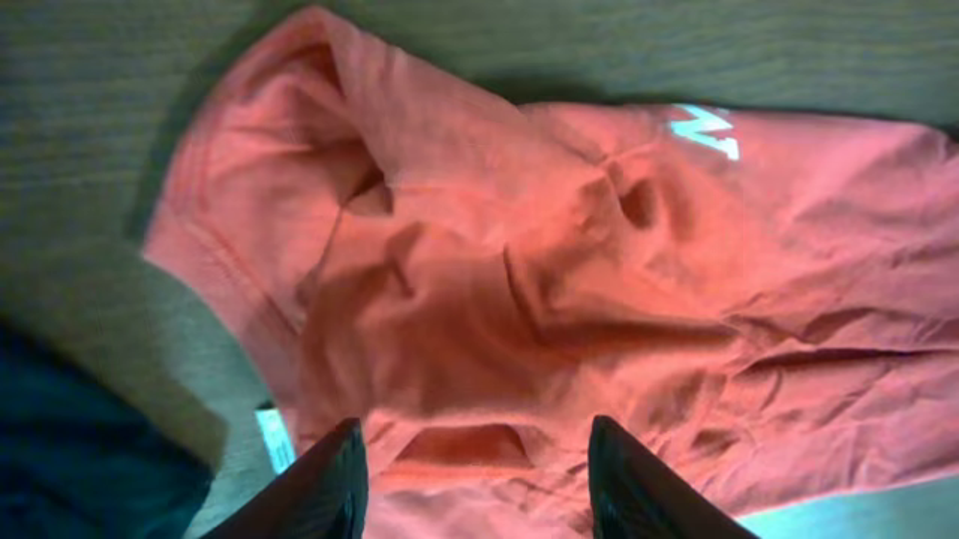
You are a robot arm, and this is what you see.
Give the up/down error between the gripper's forward axis and the dark garment at <98, 478>, measured in the wrist camera view. Give it in centimeters. No need to be exact.

down 7 centimetres

How far to the side of the end effector does the dark garment at <98, 478> lie? Give it in centimeters. No need to be exact.

left 14 centimetres

Along the approach direction, how far must the gripper still advance to reach the T-shirt at <487, 268>? Give it in centimeters. No need to be exact.

11 centimetres

Camera distance of the dark garment at <98, 478>? Give it in centimeters. No need to be exact.

18 centimetres

